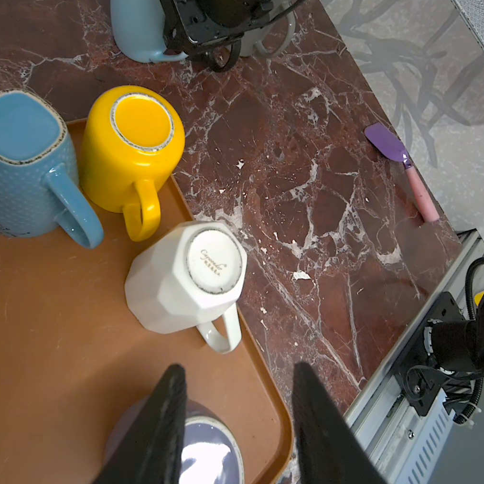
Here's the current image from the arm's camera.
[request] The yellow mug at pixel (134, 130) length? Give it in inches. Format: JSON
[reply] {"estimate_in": 4.5}
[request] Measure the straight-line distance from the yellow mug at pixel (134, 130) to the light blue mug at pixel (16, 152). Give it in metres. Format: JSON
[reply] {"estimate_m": 0.082}
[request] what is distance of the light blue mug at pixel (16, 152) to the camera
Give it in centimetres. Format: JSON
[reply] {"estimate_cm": 20.3}
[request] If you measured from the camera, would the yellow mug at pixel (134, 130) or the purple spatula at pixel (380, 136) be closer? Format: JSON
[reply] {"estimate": "yellow mug"}
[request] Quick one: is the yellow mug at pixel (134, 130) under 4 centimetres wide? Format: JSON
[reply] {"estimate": false}
